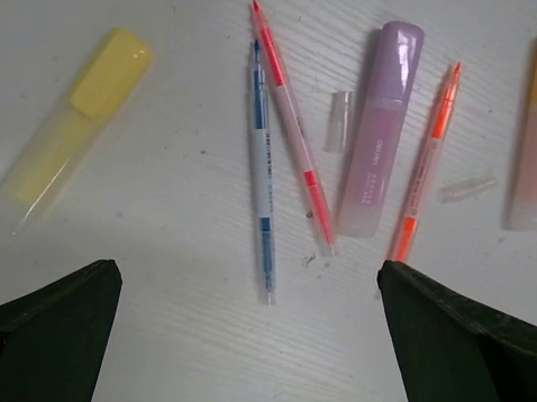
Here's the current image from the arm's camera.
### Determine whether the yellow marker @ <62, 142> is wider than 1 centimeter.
Yes.

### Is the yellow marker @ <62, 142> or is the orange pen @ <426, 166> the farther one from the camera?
The orange pen.

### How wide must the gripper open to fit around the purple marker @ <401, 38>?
2.3 centimeters.

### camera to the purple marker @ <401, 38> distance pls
23.0 centimeters.

